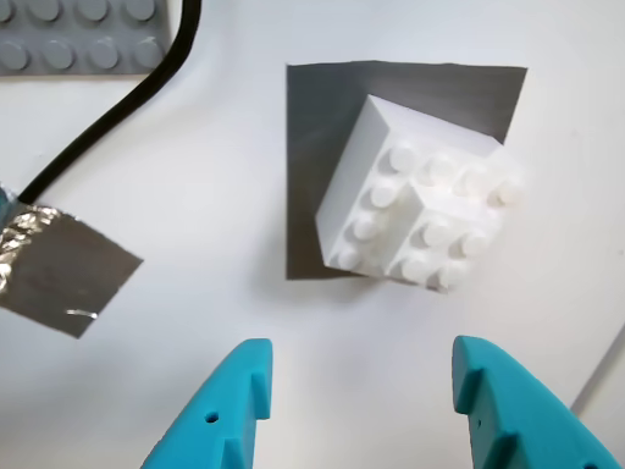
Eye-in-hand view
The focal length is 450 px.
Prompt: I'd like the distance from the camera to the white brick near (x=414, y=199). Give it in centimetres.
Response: 7.9 centimeters

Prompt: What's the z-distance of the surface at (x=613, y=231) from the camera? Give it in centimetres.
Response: 11.9 centimeters

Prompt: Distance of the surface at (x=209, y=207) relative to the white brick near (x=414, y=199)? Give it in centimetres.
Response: 4.6 centimeters

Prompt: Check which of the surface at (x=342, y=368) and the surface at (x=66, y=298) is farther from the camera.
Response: The surface at (x=342, y=368)

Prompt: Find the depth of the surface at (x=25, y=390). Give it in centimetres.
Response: 12.5 centimeters

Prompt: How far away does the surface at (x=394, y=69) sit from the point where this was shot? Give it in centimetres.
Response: 9.1 centimeters

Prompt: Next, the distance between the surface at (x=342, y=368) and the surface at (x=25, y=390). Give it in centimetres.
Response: 9.3 centimeters

